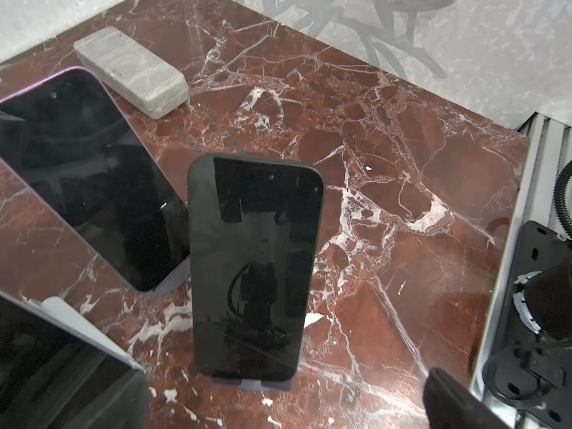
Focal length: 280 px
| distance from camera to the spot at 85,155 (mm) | 184 |
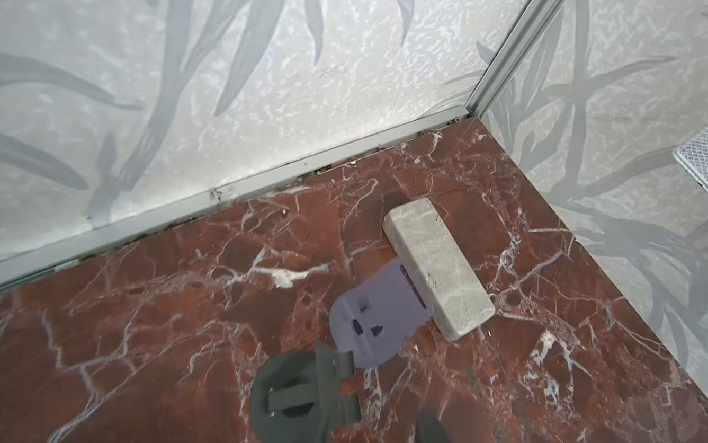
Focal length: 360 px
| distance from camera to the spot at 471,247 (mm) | 486 |
